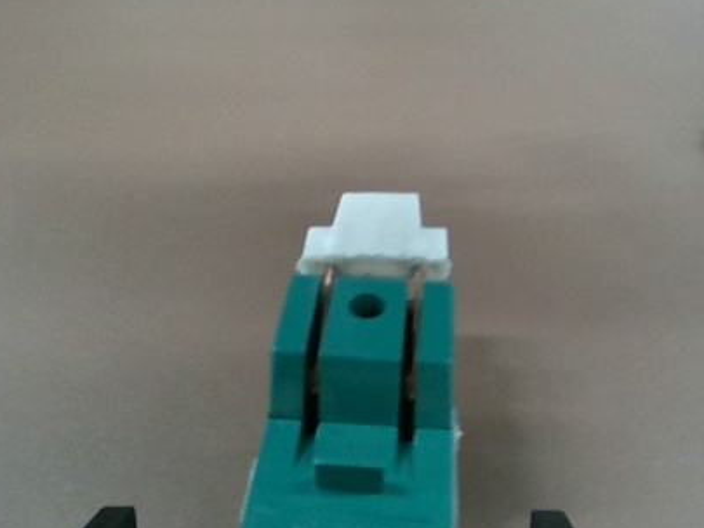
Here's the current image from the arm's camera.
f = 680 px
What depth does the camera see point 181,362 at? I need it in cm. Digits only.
21.2
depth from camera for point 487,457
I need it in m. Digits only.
0.180
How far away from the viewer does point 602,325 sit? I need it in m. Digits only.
0.218
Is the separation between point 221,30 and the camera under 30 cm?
No.
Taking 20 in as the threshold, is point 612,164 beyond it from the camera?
No.
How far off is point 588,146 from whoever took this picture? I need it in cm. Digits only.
30.6
